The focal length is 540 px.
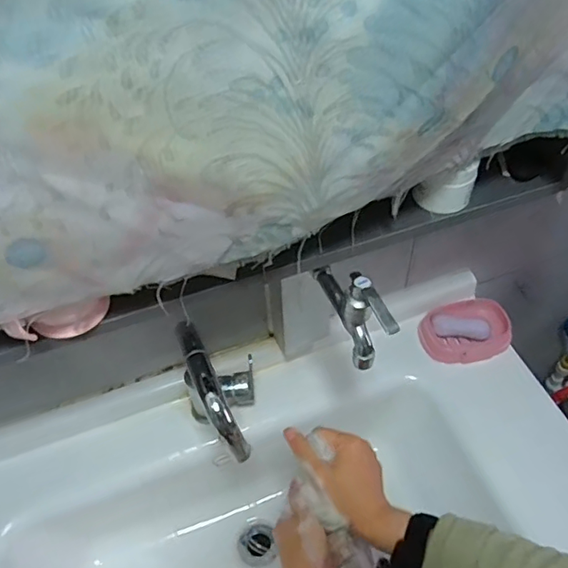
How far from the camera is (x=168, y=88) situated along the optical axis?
1.120 ft

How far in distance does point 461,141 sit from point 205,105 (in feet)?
0.74

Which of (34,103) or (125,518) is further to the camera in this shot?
(125,518)

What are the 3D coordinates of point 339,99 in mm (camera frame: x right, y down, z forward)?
(38, -117, 375)

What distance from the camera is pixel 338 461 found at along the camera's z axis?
49.7cm

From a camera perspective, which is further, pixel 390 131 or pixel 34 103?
pixel 390 131

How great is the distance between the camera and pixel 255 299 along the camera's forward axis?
0.72 m

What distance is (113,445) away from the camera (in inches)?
28.92

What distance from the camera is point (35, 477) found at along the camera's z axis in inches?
26.77

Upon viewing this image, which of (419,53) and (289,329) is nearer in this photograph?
(419,53)

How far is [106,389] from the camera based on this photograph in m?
0.73

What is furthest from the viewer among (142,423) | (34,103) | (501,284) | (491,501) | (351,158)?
(501,284)

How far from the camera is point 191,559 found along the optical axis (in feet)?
2.40

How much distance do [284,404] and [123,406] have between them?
0.740ft

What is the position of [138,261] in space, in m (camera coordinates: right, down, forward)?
(-0.106, -0.013, 0.407)

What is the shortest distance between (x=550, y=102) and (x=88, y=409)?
25.33 inches

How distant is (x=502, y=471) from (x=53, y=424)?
0.60 m

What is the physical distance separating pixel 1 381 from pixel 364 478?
1.499 ft

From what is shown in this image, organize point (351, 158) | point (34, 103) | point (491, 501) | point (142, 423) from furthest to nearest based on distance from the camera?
point (142, 423), point (491, 501), point (351, 158), point (34, 103)

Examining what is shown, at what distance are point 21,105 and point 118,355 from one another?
0.45 m

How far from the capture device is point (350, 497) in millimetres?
477

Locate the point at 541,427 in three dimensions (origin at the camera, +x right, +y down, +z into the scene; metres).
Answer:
(0.356, 0.201, 0.701)

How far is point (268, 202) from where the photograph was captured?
1.354 feet
